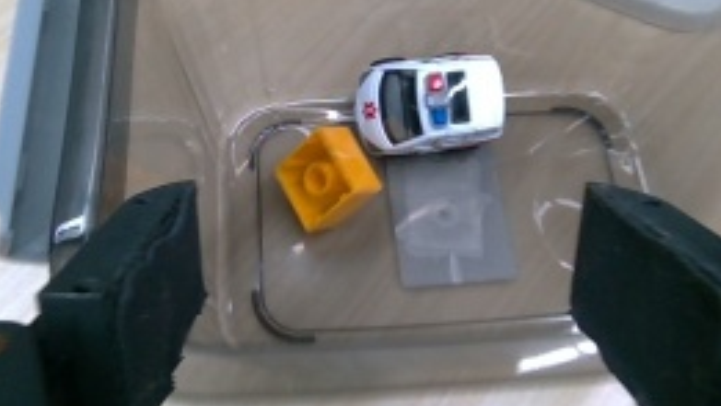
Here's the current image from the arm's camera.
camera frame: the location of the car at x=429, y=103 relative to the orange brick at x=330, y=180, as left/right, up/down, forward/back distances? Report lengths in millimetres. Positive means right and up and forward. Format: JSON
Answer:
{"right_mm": 41, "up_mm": 32, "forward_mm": -6}
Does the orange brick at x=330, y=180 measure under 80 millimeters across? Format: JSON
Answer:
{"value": true}
